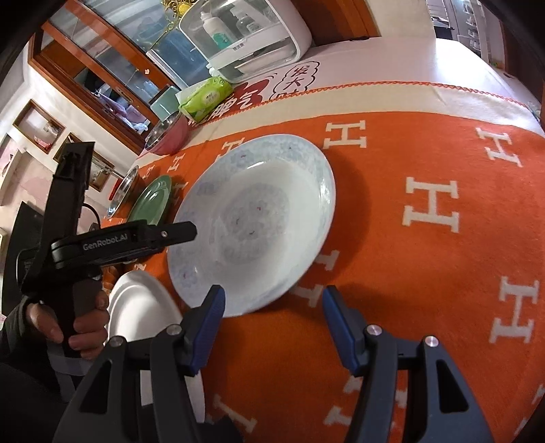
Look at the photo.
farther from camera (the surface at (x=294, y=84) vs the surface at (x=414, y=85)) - the surface at (x=294, y=84)
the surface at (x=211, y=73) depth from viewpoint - 467 mm
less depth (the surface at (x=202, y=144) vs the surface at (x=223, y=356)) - the surface at (x=223, y=356)
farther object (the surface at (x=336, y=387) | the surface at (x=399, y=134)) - the surface at (x=399, y=134)
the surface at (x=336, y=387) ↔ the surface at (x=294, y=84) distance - 418 mm
